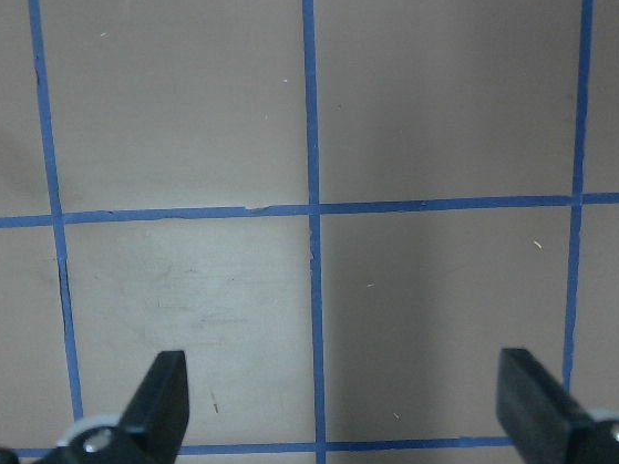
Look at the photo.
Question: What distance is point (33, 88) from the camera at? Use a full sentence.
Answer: The range from the camera to point (33, 88) is 46.2 cm.

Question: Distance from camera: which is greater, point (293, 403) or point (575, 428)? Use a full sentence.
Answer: As for point (293, 403) and point (575, 428), the farther away is point (293, 403).

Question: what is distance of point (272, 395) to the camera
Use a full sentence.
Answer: The distance between the camera and point (272, 395) comes out to 50.6 cm.

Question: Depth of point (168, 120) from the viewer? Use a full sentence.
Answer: From the viewpoint of this photo, point (168, 120) is 46.6 cm away.

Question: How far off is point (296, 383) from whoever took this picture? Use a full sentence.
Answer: In camera coordinates, point (296, 383) has a depth of 50.4 cm.

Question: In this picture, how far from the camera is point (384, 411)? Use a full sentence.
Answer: From the look of it, point (384, 411) is 50.7 cm from the camera.

